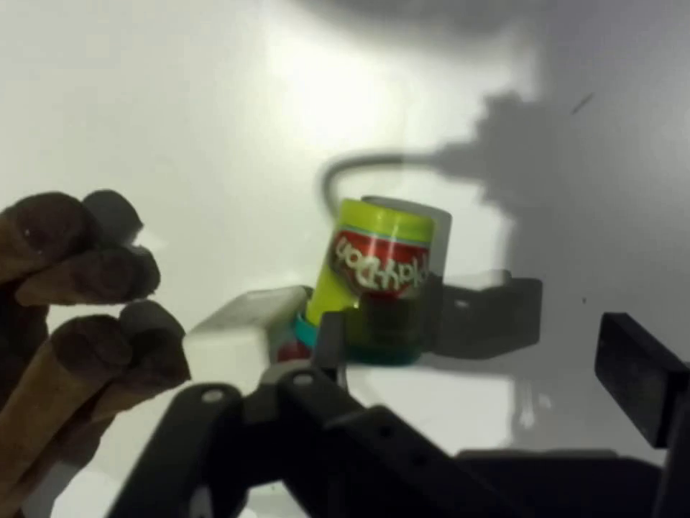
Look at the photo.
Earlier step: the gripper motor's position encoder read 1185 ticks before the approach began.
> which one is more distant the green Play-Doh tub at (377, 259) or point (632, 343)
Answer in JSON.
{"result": "green Play-Doh tub at (377, 259)"}
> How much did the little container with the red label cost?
Can't tell from the photo
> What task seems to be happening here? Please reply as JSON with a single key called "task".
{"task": "possibly reaching for or handling a small tub on a white surface"}
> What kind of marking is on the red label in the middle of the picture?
Pale, upside-down lettering
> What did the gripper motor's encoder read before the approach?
It read 1185 ticks before the approach began.
